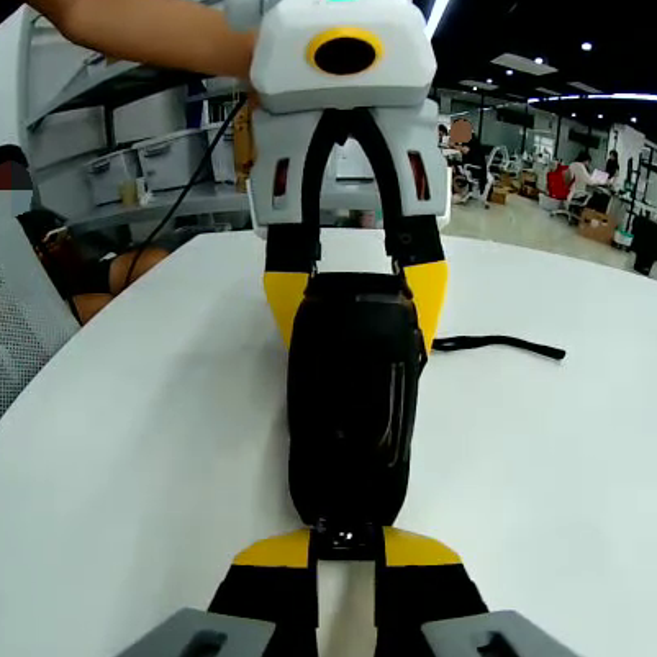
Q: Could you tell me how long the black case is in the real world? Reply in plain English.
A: I'd say 88 mm.
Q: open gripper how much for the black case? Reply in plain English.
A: Probably around 39 mm.
